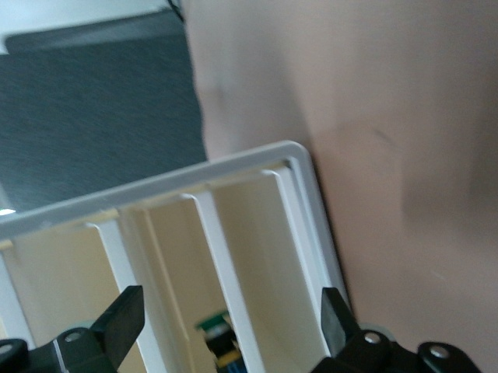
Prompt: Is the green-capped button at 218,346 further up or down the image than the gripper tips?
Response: Down.

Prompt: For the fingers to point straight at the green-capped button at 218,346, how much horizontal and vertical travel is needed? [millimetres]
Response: Left 22 mm, then down 101 mm.

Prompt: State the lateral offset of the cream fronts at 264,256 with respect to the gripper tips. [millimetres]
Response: Right 22 mm.

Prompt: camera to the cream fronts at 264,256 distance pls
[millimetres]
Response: Around 271 mm.

